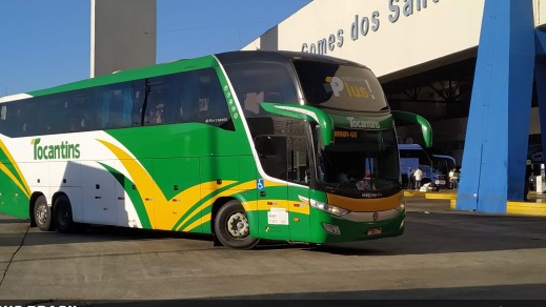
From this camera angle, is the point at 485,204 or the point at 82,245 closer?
the point at 82,245

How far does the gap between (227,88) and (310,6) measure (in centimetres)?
2388

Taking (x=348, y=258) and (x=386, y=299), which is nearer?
(x=386, y=299)

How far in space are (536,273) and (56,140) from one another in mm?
11602

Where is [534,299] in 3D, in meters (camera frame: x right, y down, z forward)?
(3.22, 1.79, 7.61)

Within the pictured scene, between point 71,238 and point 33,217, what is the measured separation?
110 inches

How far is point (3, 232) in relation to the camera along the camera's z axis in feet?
50.6

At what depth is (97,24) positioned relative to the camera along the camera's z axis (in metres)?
35.8

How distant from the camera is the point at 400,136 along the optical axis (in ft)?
175

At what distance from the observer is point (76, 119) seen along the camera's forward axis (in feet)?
49.3

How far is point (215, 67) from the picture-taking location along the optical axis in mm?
12020

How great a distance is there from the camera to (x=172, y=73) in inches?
507

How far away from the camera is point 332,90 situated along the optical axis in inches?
437

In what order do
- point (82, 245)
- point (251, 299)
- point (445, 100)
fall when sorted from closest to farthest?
point (251, 299) → point (82, 245) → point (445, 100)

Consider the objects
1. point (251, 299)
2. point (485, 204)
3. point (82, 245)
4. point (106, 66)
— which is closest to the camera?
point (251, 299)

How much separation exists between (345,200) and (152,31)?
2974 centimetres

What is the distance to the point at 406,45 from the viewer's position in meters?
25.9

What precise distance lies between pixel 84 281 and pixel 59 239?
6.03 metres

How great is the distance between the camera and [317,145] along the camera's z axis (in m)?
10.5

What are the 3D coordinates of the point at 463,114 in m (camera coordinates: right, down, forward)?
(15.81, -3.28, 51.05)

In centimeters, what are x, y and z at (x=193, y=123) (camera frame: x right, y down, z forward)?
(-163, -61, 1238)

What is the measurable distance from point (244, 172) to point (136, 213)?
3.57 meters
